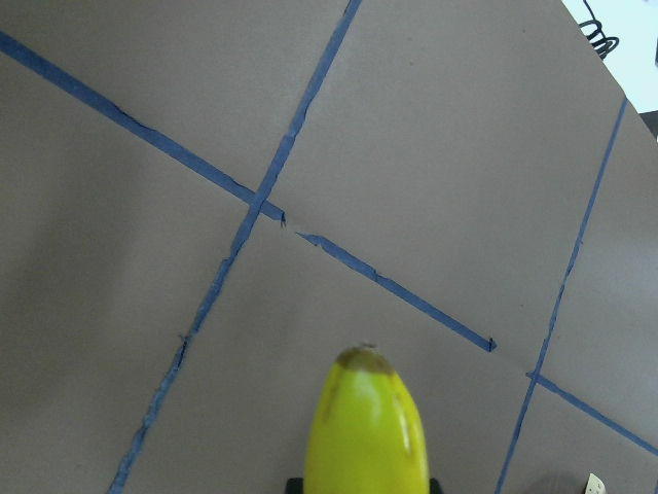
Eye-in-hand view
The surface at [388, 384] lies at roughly fifteen centimetres from the camera.
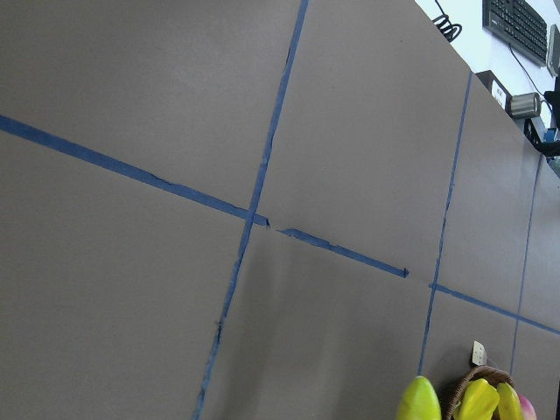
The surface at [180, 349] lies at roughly thirty-six centimetres from the camera.
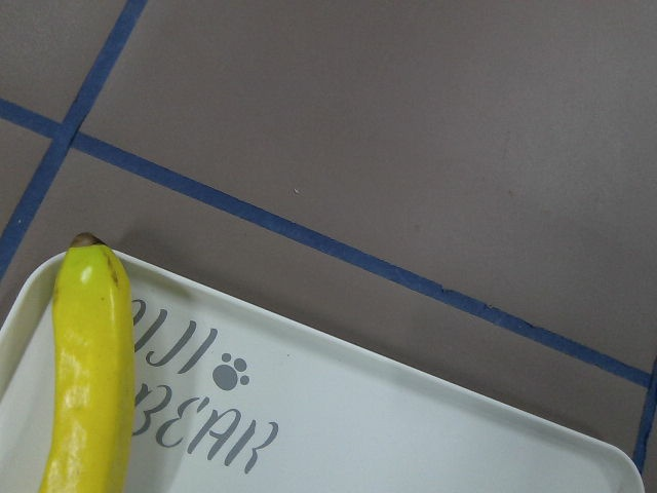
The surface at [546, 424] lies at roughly twenty-nine centimetres from the camera.
